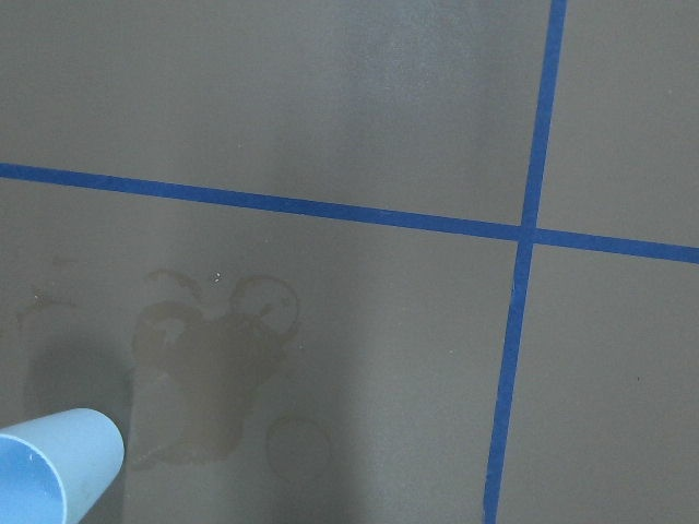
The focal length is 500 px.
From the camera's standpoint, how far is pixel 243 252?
0.338 metres

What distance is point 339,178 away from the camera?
334 mm

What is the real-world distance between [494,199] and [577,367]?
0.401 ft

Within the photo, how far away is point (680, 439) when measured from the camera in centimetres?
32.5

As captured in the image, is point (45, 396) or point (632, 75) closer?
point (632, 75)

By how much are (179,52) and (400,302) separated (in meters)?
0.224

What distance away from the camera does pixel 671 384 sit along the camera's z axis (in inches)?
12.79

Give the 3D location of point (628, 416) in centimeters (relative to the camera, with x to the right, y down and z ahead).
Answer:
(18.1, 10.2, 32.7)

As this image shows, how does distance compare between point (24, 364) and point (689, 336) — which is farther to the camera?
point (24, 364)

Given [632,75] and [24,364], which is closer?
[632,75]

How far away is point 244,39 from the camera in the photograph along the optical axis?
336 mm

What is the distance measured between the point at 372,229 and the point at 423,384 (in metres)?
0.108

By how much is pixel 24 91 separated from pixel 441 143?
287 millimetres

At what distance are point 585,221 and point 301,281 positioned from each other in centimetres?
18.9

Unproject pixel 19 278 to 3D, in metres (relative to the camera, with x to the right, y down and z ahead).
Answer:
(-0.228, 0.013, 0.347)

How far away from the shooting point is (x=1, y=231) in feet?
1.138

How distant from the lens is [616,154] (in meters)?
0.324

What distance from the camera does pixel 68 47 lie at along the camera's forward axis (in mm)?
342

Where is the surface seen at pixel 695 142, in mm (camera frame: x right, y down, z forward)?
(221, -76, 322)

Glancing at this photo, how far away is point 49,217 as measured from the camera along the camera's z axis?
0.345 meters

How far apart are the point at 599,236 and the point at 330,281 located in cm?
17.7
